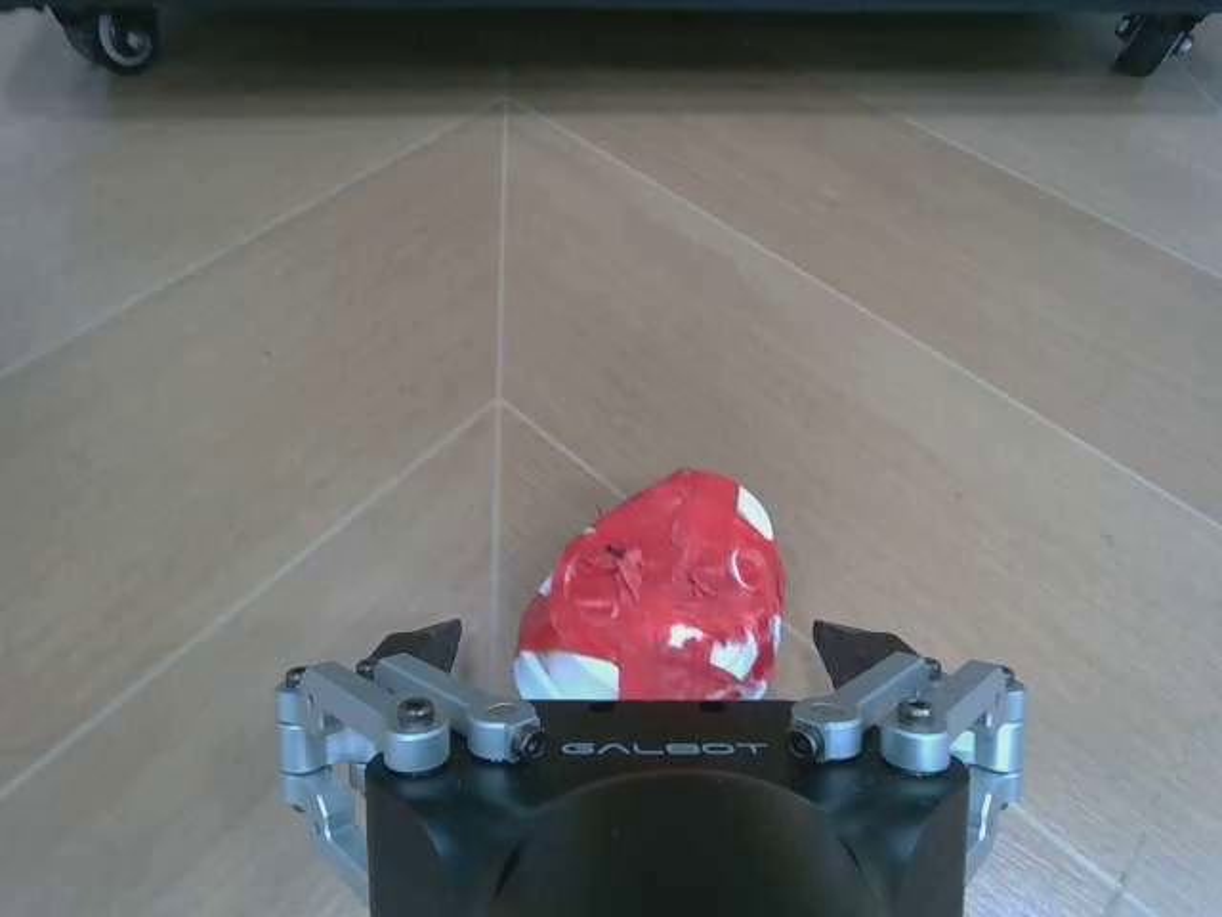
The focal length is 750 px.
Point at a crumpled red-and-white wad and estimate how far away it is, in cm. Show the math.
Position in the image: (661, 583)
Edge pixels: (541, 585), (785, 585)
Size in pixels = 785 − 541 = 244 px
True size ≈ 7.1 cm
Distance from the camera = focal length × true size ÷ size in pixels = 750 × 7.1 ÷ 244 = 21.8 cm
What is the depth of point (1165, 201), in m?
0.371
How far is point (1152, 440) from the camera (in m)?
0.289
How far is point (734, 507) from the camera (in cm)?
22.3
